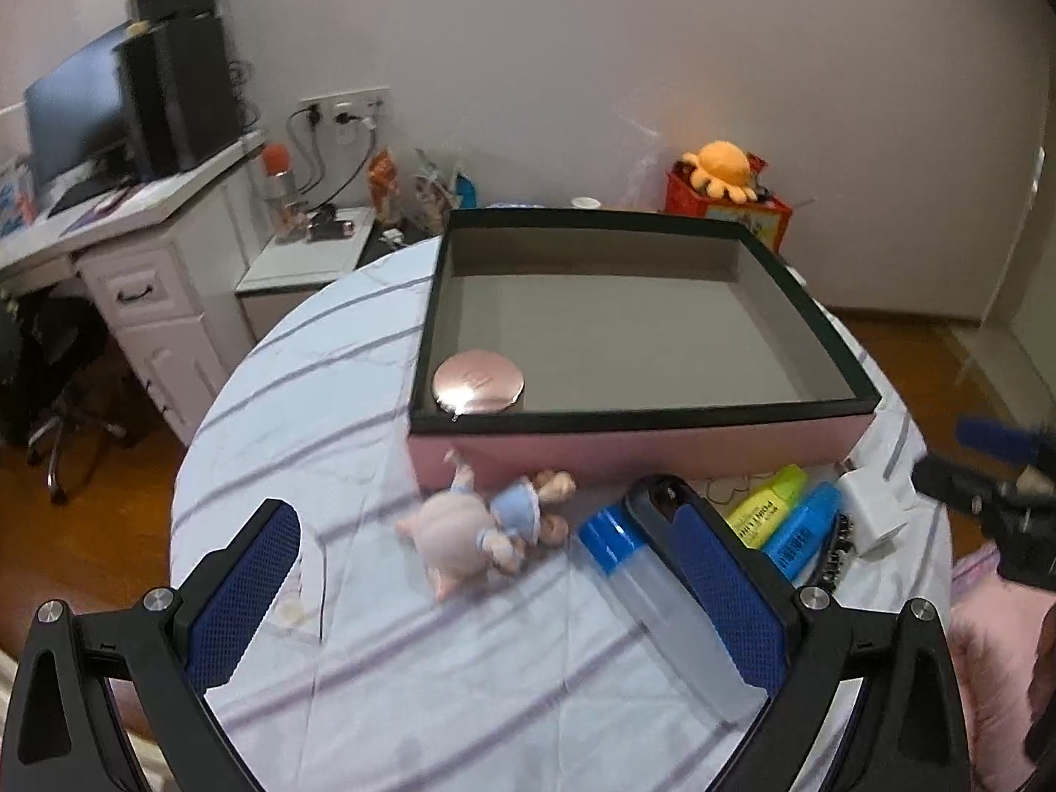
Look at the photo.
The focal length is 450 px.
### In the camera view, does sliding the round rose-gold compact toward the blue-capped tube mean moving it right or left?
right

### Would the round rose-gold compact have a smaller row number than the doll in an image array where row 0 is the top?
yes

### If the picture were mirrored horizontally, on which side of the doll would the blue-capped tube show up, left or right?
left

